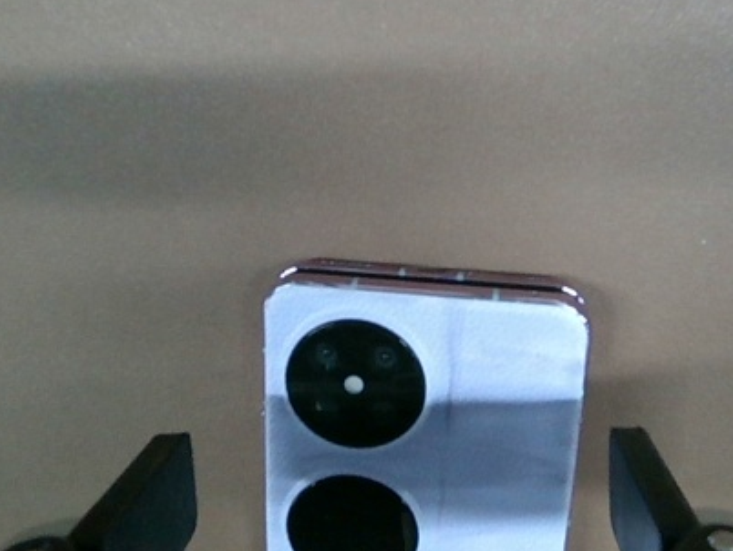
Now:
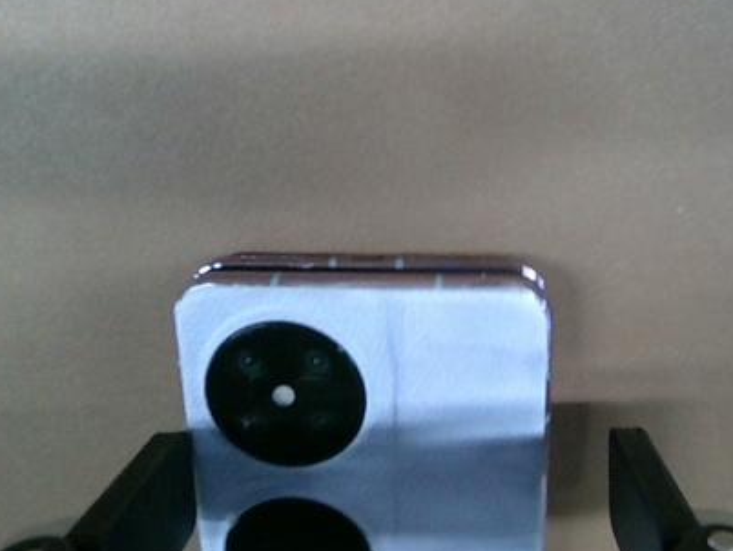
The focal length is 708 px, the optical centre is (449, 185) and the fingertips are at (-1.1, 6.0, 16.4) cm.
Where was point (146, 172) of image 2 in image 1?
[241, 184]
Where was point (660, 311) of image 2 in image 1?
[683, 329]
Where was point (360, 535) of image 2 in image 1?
[408, 512]
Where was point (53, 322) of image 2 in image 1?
[149, 310]
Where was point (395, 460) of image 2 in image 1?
[445, 447]
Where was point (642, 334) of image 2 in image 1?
[666, 349]
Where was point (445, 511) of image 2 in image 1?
[486, 495]
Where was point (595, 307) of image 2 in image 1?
[625, 323]
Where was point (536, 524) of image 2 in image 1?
[564, 511]
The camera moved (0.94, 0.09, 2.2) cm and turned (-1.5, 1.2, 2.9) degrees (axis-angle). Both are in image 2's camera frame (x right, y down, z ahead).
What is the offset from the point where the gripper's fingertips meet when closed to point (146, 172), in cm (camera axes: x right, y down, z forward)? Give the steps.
In image 1: (241, 184)
Lens distortion: small
Corrected for the turn = (241, 184) rotated by (1.5, -1.2, -2.9) degrees = (225, 176)
Disparity in x = 225 − 146 = 79 px
Pixels from centre = 225 − 449 = -224 px
Depth = (focal length × move right − pixels from centre × move ahead) ÷ disparity = (708 × 0.94 − (-224) × 2.2) ÷ 79 = (665.52 − (-492.8)) ÷ 79 = 1158.32 ÷ 79 = 14.7 cm
Right of the camera = (x − centre x) × depth ÷ focal length = (146 − 449) × 14.7 ÷ 708 = -6.3 cm
Down from the camera = (y − centre y) × depth ÷ focal length = (172 − 185) × 14.7 ÷ 708 = -0.3 cm
Offset = (right, down, depth) − fingertips = (-6.3, -0.3, 14.7) − (-1.1, 6.0, 16.4) = (-5.2, -6.3, -1.7) cm
Would closing now pinch that exact spot? no
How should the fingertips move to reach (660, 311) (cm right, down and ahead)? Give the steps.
In image 1: (683, 329)
Lens distortion: small, but the parallax is too slight for a reliable depth
Depth ≈ 14.9 cm
Right of the camera = (x − centre x) × depth ÷ focal length = (660 − 449) × 14.9 ÷ 708 = 4.4 cm
Down from the camera = (y − centre y) × depth ÷ focal length = (311 − 185) × 14.9 ÷ 708 = 2.7 cm
Offset = (right, down, depth) − fingertips = (4.4, 2.7, 14.9) − (-1.1, 6.0, 16.4) = (5.5, -3.3, -1.5) cm
Would closing now pinch that exact spot? no
